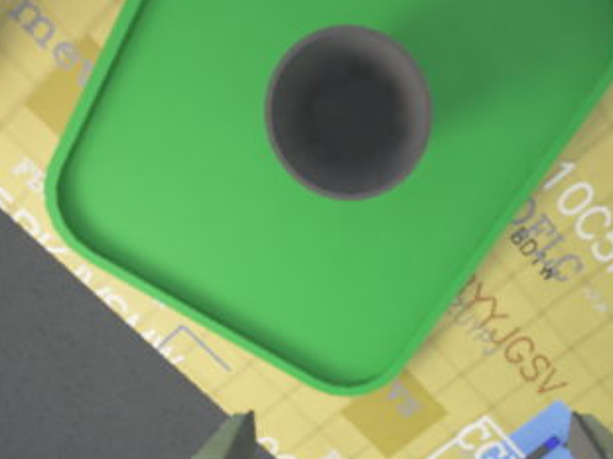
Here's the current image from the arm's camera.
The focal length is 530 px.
### Guess how far the surface at x=401, y=217 is from the lens. In centimetres, please. Digits only.
32.5

### Kindly provide the distance between the surface at x=243, y=268 and the surface at x=468, y=209. In centimetres, please. Digits only.
14.7

### Q: distance between the surface at x=401, y=217 and the cup at x=347, y=113? In centimetres, please. Digits only.
7.0

### I want the one farther from the camera, the surface at x=243, y=268 or the surface at x=513, y=4.
surface at x=243, y=268

### Measure how far the surface at x=513, y=4 and the surface at x=434, y=38 are from each other. In centimetres, please. Digits only.
4.7

### When you look at this photo, can you tell me which of the two, the surface at x=434, y=38 or the surface at x=152, y=428, is positioned farther away from the camera that took it?
surface at x=152, y=428

### Report the depth value at the surface at x=468, y=209. In centimetres, please. Digits only.
31.9

